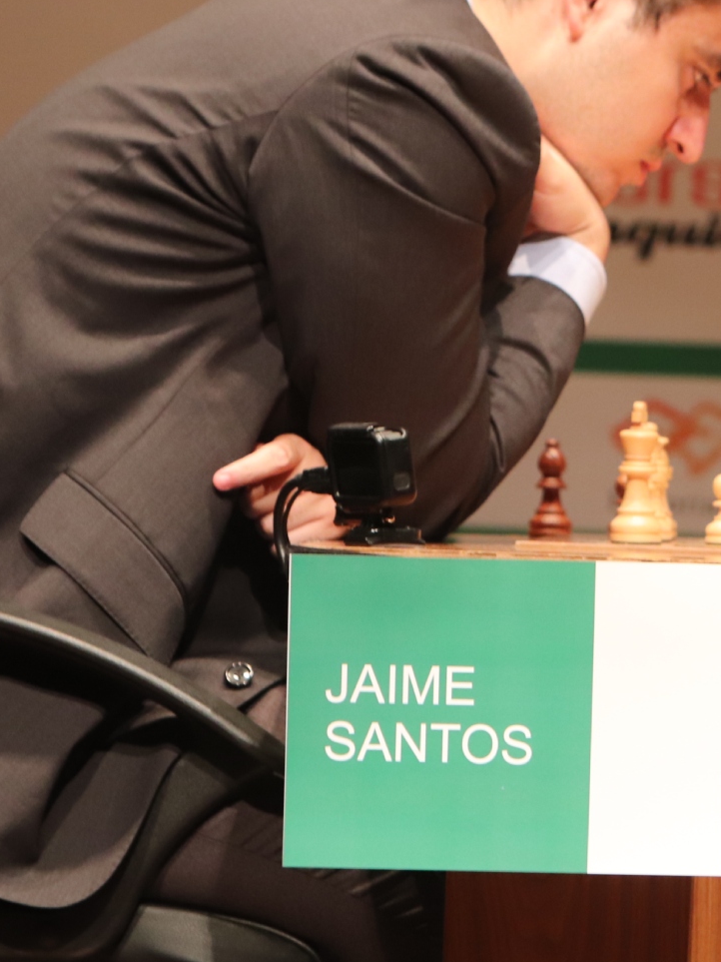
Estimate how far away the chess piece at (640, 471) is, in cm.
393.9
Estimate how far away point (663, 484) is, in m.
3.967
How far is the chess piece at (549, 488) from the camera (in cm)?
410.3
